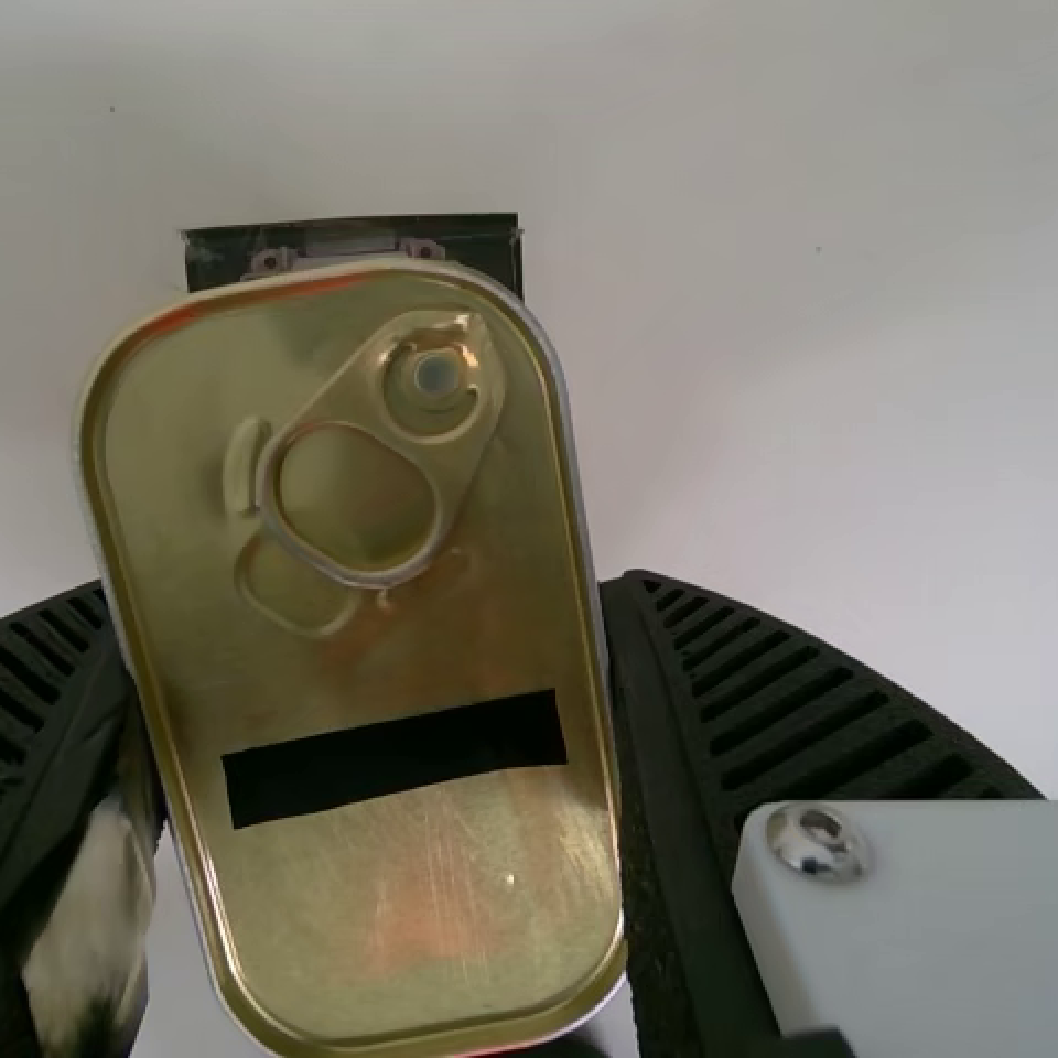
the gold tin at (329, 468) camera depth: 9.8 cm
length (the dark strip at (318, 772)): 4.0 cm
